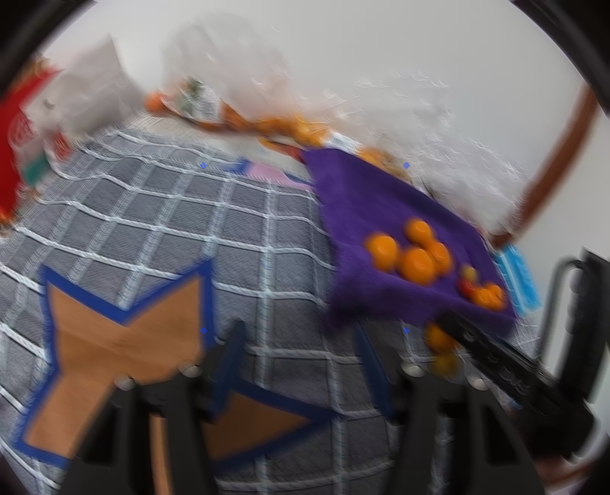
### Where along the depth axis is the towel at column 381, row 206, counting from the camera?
roughly 29.2 cm

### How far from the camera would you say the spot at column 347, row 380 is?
roughly 13.0 cm

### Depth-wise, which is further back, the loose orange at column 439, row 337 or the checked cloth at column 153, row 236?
the loose orange

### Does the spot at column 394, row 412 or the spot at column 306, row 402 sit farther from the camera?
the spot at column 306, row 402

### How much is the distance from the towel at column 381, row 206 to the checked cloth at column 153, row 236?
roughly 26.6 cm

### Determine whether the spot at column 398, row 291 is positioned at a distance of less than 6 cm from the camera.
no

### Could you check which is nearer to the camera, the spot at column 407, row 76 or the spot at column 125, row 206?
the spot at column 125, row 206

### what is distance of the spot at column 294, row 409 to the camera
roughly 10.8 cm

